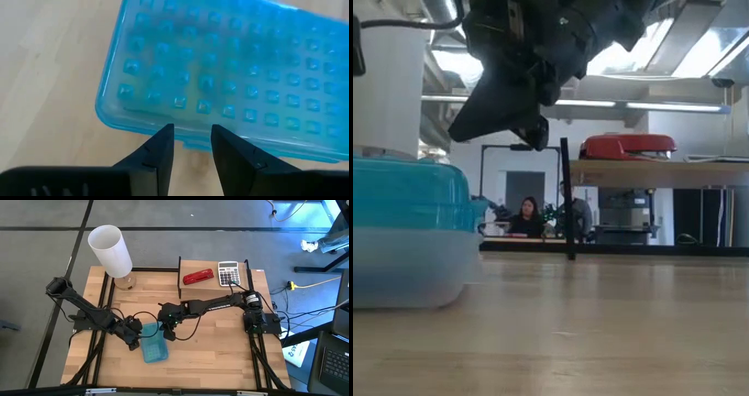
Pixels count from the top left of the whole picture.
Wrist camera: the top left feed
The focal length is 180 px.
Which vertical adjustment, up or down in the camera picture, aims the jaws straight at the blue case located at [229, 76]?
Up.
The blue case located at [229, 76] is on the left or the right of the end effector?
Right.
How far must the end effector move forward until its tips are level with the blue case located at [229, 76]?
46 millimeters.
